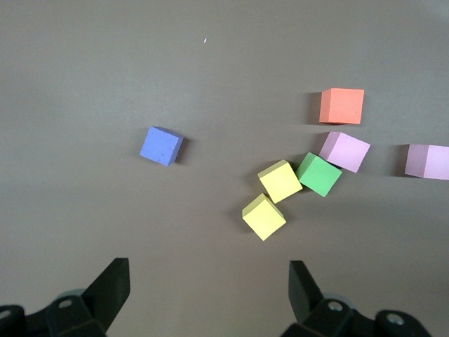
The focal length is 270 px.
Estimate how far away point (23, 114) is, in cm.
59.0
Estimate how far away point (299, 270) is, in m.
0.135
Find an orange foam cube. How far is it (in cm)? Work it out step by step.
Location: (342, 104)
Edges: (321, 104), (361, 107)
Apparent size = sqrt((361 - 321)^2 + (107 - 104)^2) = 40 px
True size: about 7.3 cm
Depth = focal length * true size / apparent size = 270 * 7.3 / 40 = 49.3 cm
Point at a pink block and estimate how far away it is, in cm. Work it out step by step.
Location: (428, 161)
Edges: (426, 178), (430, 145)
Apparent size = sqrt((430 - 426)^2 + (178 - 145)^2) = 33 px
True size: about 6.2 cm
Depth = focal length * true size / apparent size = 270 * 6.2 / 33 = 50.7 cm
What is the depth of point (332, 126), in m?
0.567
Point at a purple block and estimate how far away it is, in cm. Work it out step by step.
Location: (345, 151)
Edges: (324, 142), (362, 159)
Apparent size = sqrt((362 - 324)^2 + (159 - 142)^2) = 42 px
True size: about 7.8 cm
Depth = focal length * true size / apparent size = 270 * 7.8 / 42 = 50.1 cm
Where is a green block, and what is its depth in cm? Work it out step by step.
Location: (316, 173)
Edges: (301, 164), (333, 184)
Apparent size = sqrt((333 - 301)^2 + (184 - 164)^2) = 38 px
True size: about 7.3 cm
Depth = focal length * true size / apparent size = 270 * 7.3 / 38 = 51.9 cm
